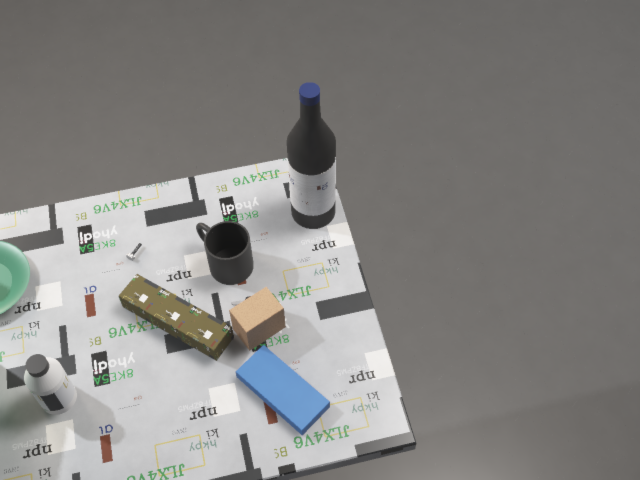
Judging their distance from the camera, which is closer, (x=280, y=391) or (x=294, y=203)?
(x=280, y=391)

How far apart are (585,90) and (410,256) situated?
860mm

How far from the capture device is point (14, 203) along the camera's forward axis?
2.588m

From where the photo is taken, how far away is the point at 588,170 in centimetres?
263.0

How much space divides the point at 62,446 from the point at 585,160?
188.8cm

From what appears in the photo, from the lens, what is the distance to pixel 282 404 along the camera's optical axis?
128.8 cm

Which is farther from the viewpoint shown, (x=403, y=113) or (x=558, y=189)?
(x=403, y=113)

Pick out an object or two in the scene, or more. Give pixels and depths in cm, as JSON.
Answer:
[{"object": "bottle", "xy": [49, 384], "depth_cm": 123.5}, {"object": "box", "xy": [176, 316], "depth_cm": 135.1}]

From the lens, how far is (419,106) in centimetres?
277.6

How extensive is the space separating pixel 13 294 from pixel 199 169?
1.285 m

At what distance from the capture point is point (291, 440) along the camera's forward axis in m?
1.281

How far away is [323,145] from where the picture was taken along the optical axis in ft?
4.326

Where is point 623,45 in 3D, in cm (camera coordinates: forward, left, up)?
(291.1, -100.8, 64.6)

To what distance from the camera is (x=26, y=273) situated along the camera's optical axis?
1421mm

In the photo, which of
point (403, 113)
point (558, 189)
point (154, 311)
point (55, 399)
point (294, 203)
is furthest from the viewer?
point (403, 113)

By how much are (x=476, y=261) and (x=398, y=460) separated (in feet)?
2.043

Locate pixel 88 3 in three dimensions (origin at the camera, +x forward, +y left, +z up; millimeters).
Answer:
(3052, 806, 824)

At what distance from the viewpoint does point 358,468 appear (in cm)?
214.2
